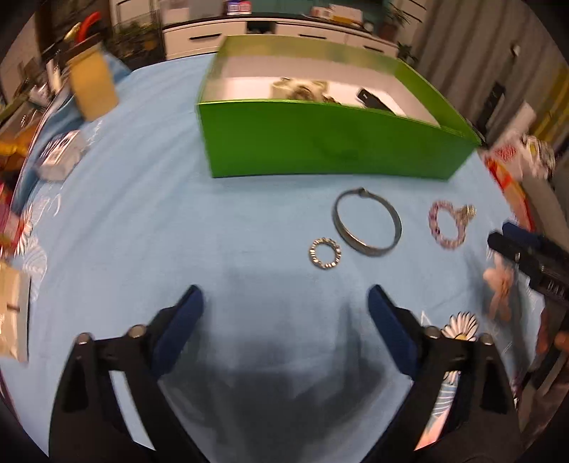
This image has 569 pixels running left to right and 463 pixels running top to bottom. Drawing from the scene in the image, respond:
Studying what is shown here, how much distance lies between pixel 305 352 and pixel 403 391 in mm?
84

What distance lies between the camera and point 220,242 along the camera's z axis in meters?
0.147

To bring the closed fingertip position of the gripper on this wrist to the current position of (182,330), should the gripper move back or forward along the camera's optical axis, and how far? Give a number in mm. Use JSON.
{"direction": "back", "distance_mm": 49}

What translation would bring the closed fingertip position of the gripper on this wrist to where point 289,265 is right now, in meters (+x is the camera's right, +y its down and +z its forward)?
(0.004, -0.008, 0.014)

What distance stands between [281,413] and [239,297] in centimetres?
8.1

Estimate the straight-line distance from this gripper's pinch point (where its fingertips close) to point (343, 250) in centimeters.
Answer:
5.3

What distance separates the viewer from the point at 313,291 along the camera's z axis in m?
0.138

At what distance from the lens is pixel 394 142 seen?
0.158 meters

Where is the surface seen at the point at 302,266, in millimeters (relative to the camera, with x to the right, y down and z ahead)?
(12, 27, 146)

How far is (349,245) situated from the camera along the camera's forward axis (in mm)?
158

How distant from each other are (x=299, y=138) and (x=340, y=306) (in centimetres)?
12.0

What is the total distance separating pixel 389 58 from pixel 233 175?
314mm

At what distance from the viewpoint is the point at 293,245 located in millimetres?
152

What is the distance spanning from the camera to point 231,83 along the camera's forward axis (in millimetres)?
254

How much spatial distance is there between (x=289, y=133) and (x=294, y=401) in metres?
0.176

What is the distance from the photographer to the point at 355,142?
15.6 cm

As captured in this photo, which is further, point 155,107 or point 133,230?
point 155,107

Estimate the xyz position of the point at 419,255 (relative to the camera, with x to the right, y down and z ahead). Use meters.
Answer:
(0.115, 0.026, 0.160)

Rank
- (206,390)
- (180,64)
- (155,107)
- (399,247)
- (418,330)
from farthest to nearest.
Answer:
(180,64)
(155,107)
(399,247)
(206,390)
(418,330)

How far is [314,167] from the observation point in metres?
0.179

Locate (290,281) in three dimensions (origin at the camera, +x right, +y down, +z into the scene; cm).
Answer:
(0.4, 3.6, 14.0)

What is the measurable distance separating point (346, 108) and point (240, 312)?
14.8 centimetres

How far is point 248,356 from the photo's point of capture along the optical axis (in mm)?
113

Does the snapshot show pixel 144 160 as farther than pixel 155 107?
No

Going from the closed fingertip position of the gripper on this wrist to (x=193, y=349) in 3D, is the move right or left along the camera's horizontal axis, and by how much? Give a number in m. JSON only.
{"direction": "left", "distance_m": 0.056}

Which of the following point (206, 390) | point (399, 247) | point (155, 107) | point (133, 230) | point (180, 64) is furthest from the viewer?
point (180, 64)

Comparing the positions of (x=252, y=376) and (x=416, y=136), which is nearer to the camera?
(x=252, y=376)
